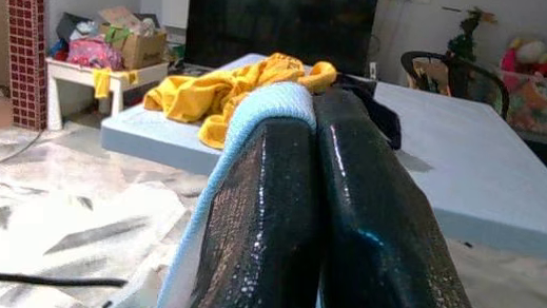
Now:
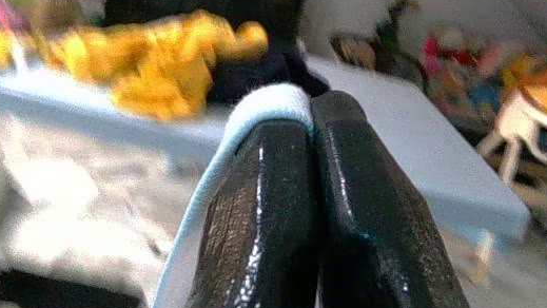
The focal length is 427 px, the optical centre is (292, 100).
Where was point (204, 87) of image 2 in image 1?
hidden
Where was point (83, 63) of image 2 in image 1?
[174, 103]
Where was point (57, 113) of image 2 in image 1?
[154, 149]
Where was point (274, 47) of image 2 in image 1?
[343, 81]
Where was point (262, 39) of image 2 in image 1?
[331, 73]
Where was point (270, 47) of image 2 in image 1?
[339, 81]
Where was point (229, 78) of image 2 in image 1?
hidden
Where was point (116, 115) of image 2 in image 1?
[203, 151]
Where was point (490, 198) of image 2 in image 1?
out of view
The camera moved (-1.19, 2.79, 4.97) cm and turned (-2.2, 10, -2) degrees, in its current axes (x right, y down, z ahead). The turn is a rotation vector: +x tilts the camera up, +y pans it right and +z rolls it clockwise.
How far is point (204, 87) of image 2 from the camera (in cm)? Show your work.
Same point in image 1: hidden, so can't triangulate
Depth ≈ 71.0 cm
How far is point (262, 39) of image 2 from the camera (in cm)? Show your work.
Same point in image 1: (331, 73)
Lens distortion: small
Without the rotation = (331, 73) rotated by (2.2, -10, 2) degrees = (258, 57)
Parallax in y = 57 - 39 = 18 px
Pixels from centre = 57 - 100 = -43 px
Depth = (focal length × move down - pixels from centre × move ahead) / parallax = (427 × 2.79 - (-43) × 4.97) / 18 = (1191.33 - (-213.71)) / 18 = 1405.04 / 18 = 78.1 cm
